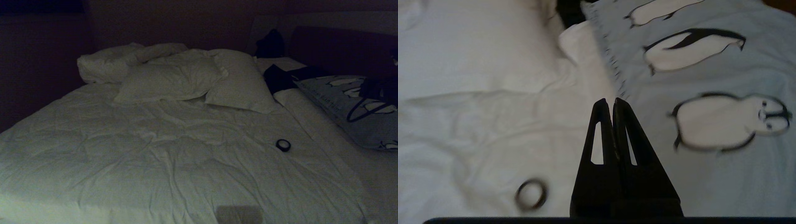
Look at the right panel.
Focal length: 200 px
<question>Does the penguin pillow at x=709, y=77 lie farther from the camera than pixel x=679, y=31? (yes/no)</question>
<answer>no</answer>
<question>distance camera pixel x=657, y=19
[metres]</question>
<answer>approx. 0.329 m</answer>
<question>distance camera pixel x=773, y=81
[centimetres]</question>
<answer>approx. 22.6 cm</answer>
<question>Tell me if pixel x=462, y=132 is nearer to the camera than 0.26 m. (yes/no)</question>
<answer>no</answer>
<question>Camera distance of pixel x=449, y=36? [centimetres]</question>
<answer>approx. 46.8 cm</answer>
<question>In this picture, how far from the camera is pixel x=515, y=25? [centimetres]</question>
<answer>approx. 51.4 cm</answer>
